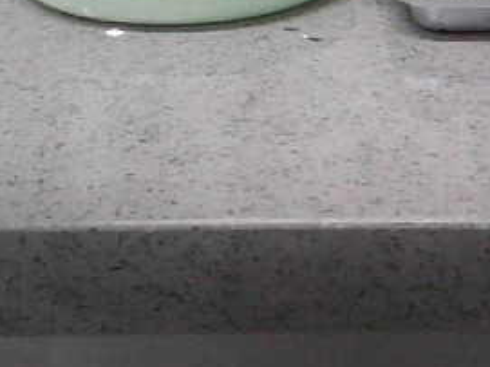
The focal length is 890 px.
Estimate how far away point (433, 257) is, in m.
0.263
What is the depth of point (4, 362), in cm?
29.9
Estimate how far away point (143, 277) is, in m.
0.265
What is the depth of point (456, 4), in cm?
38.5
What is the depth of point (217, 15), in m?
0.404
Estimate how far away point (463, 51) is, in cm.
39.2
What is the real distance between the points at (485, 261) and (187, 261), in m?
0.088
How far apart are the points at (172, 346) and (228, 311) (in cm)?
3.9
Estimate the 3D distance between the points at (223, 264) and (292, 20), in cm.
18.5
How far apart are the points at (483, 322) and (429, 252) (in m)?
0.031
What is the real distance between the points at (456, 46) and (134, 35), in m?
0.145
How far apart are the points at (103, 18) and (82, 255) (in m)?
0.165
